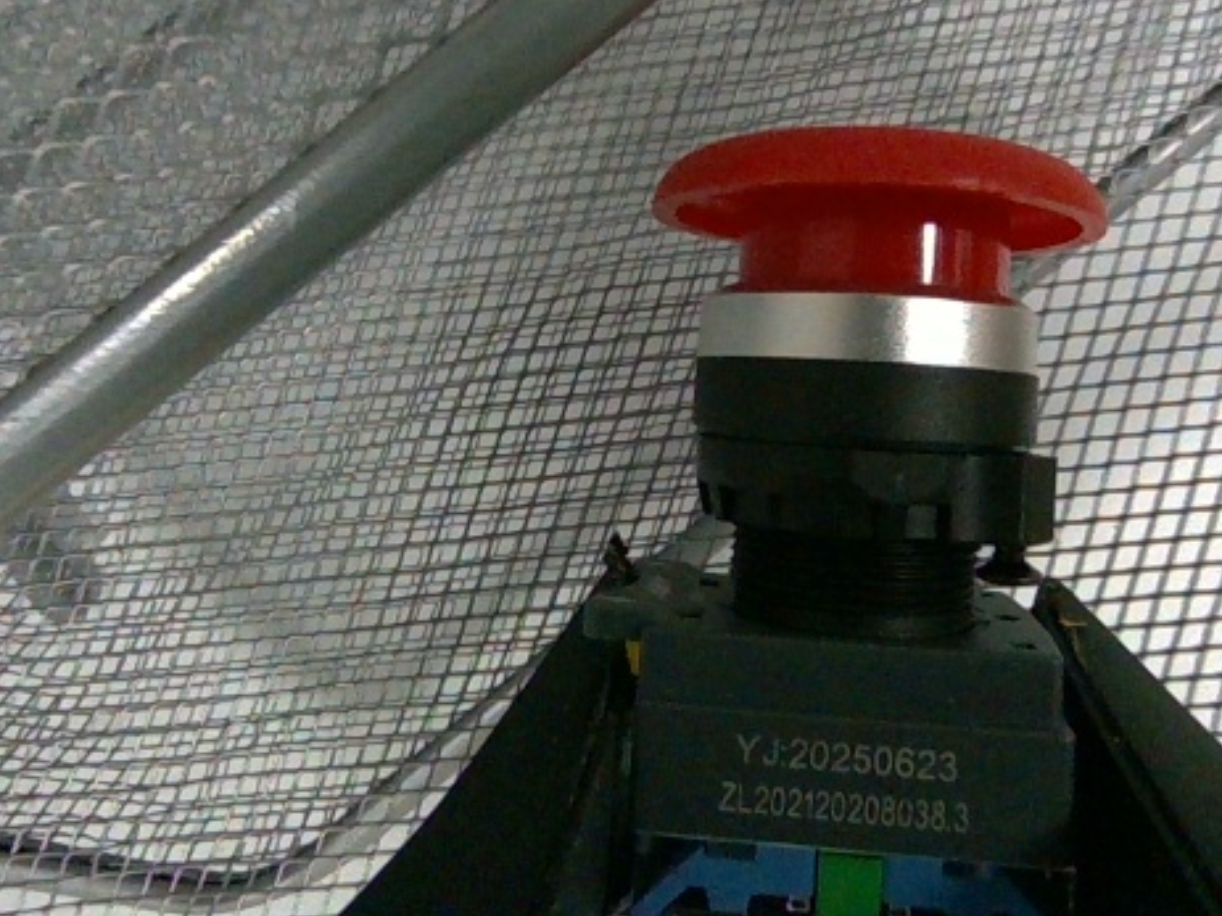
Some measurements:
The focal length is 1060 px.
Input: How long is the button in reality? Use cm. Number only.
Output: 3.5
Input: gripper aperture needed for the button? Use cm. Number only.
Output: 1.2
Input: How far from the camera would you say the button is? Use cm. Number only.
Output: 7.8
